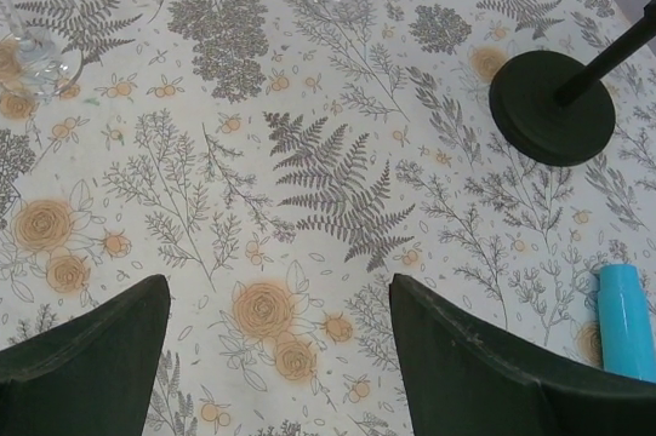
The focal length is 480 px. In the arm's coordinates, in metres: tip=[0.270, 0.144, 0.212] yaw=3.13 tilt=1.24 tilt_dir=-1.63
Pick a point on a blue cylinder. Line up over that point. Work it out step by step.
Blue cylinder: at (623, 310)
Going straight down, the gripper lands at: (242, 353)
Offset right in the picture ≈ 0.284 m
Offset up in the picture ≈ 0.032 m
Picture right, in the arm's axes = (cos(yaw), sin(yaw)) = (cos(3.13), sin(3.13)) = (-1.000, 0.012)
Picture up, in the arm's axes = (-sin(yaw), cos(yaw)) = (-0.012, -1.000)
Move = offset right · picture right + offset up · picture up = 0.284 · (-1.000, 0.012) + 0.032 · (-0.012, -1.000) = (-0.284, -0.029) m
New position = tip + move = (0.270, 0.144) + (-0.284, -0.029) = (-0.014, 0.115) m
Distance to move = √((-0.284)² + (-0.029)²) = 0.285 m
Already lined up (within 0.02 m)? 0.285 ≥ 0.02, so no
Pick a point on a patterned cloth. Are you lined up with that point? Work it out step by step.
Patterned cloth: at (264, 148)
Going straight down, the gripper lands at: (242, 353)
Offset right in the picture ≈ 0.012 m
Offset up in the picture ≈ 0.162 m
Picture right, in the arm's axes = (cos(yaw), sin(yaw)) = (cos(3.13), sin(3.13)) = (-1.000, 0.012)
Picture up, in the arm's axes = (-sin(yaw), cos(yaw)) = (-0.012, -1.000)
Move = offset right · picture right + offset up · picture up = 0.012 · (-1.000, 0.012) + 0.162 · (-0.012, -1.000) = (-0.014, -0.162) m
New position = tip + move = (0.270, 0.144) + (-0.014, -0.162) = (0.256, -0.018) m
Distance to move = √((-0.014)² + (-0.162)²) = 0.163 m
Lined up (within 0.02 m)? 0.163 ≥ 0.02, so no
